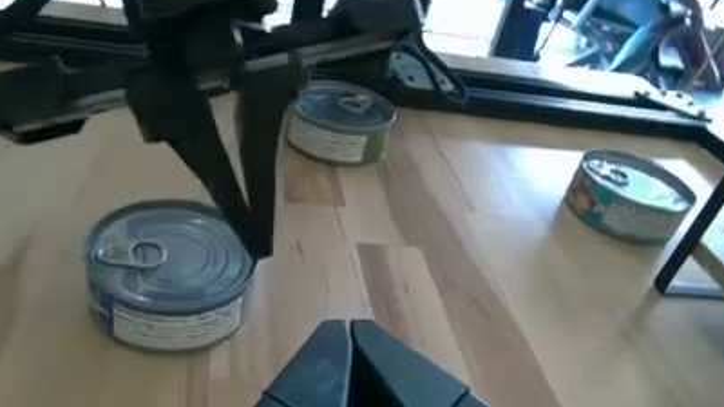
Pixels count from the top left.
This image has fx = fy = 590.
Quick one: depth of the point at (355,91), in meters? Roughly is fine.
0.51
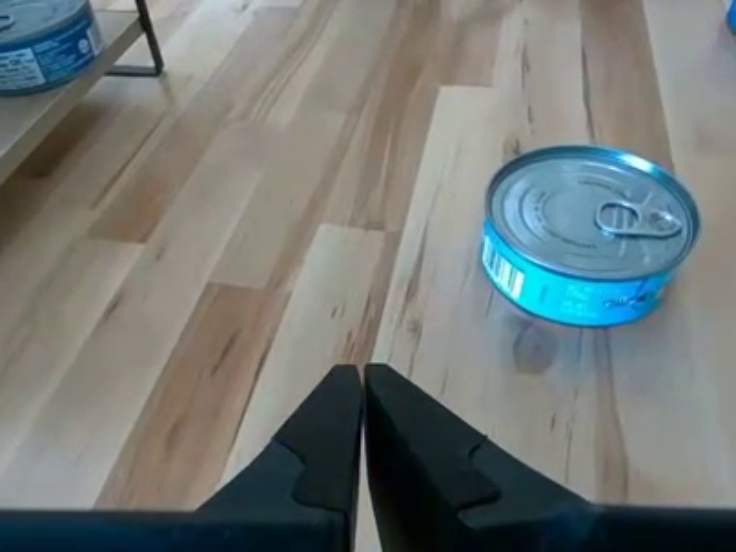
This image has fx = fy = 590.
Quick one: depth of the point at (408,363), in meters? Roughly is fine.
0.25
